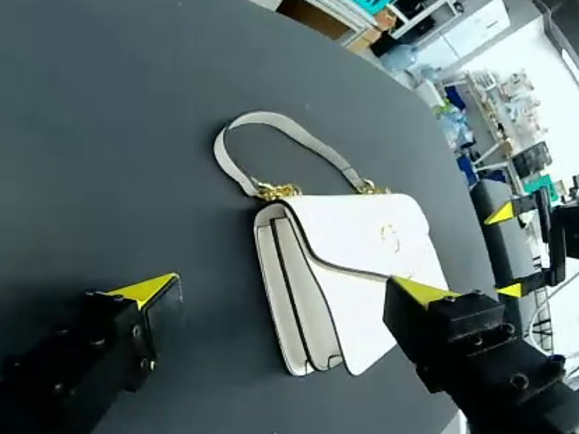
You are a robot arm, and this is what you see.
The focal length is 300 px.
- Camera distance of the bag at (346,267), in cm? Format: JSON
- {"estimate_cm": 19.8}
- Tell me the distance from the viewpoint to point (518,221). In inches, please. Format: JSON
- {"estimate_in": 60.6}
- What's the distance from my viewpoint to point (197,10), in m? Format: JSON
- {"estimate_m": 0.270}
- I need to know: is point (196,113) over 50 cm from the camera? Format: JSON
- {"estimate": false}
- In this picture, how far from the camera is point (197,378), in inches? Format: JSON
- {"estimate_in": 6.5}
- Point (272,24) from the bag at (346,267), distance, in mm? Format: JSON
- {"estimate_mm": 358}
